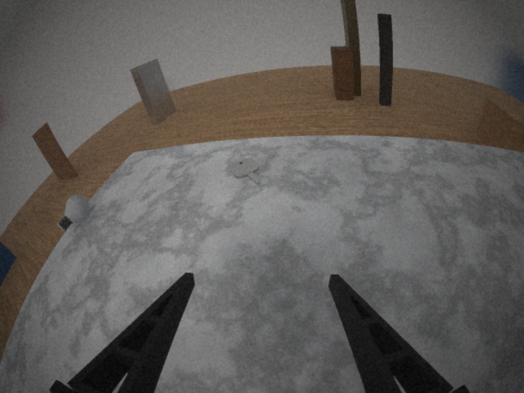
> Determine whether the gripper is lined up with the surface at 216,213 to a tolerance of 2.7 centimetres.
Nope.
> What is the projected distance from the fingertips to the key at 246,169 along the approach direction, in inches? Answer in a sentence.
The fingertips would come level with the key at 246,169 after a forward move of 4.9 inches.
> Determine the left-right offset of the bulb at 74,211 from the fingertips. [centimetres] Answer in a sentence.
The left-right offset of the bulb at 74,211 with respect to the end effector is 23.8 centimetres left.
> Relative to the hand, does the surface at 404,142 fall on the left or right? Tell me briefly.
The surface at 404,142 is positioned to the gripper's right.
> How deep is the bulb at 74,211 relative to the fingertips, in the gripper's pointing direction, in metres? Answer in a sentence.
The approach-axis offset between the TCP and the bulb at 74,211 is 0.097 metres.
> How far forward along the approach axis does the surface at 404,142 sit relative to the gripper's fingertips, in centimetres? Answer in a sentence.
In the pointing direction, the distance still to close between the jaws and the surface at 404,142 is 12.8 centimetres.
